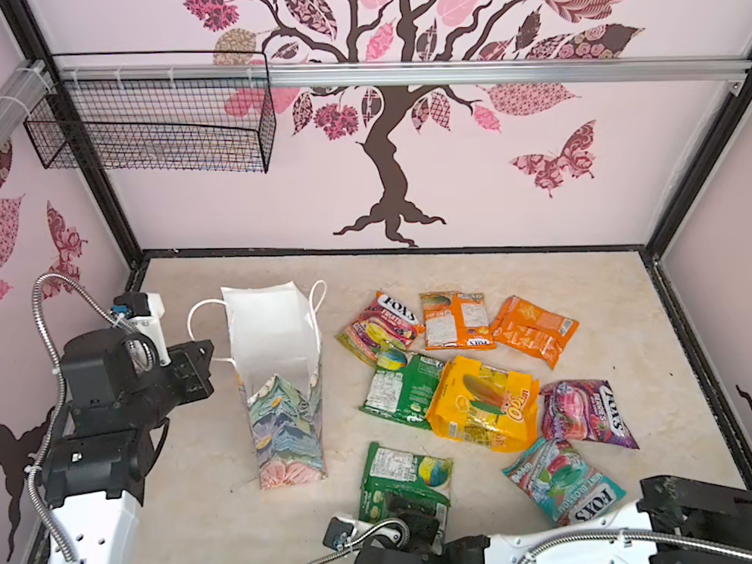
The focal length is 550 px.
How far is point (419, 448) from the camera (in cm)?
93.7
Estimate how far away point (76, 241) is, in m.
1.041
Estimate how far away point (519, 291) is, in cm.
116.5
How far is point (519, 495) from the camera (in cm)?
88.0
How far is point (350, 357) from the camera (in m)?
1.053
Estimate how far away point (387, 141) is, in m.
1.081
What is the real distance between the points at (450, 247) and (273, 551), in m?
0.739
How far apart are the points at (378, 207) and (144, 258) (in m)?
0.535
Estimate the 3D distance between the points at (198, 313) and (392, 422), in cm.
40.5
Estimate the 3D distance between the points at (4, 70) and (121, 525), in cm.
75.2
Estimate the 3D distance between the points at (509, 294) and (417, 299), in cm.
19.4
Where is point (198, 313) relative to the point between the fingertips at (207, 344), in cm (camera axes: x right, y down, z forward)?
-0.1, -4.3, -3.7
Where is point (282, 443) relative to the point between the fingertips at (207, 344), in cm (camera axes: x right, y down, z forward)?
8.7, 15.3, 7.9
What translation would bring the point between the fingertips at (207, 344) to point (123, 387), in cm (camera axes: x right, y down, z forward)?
-2.5, 2.8, -19.4
